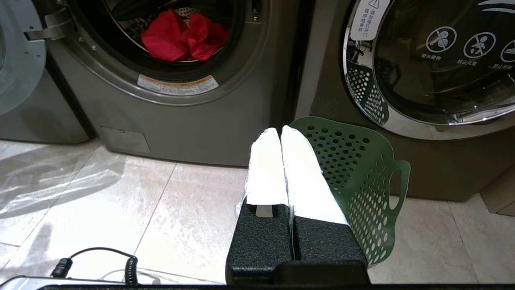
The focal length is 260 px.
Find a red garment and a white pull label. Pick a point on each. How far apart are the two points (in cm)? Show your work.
Red garment: at (167, 48), depth ≈ 78.7 cm
White pull label: at (371, 17), depth ≈ 51.6 cm
Gap in the image plane ≈ 50.3 cm
Depth gap = 78.7 − 51.6 = 27.1 cm
Total distance = √(gap in the image plane² + depth gap²) = √(50.3² + 27.1²) = 57.1 cm
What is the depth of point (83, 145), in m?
1.048
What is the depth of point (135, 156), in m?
1.021
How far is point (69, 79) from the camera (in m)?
0.774
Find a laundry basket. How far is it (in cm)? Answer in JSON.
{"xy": [353, 149], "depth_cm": 76.9}
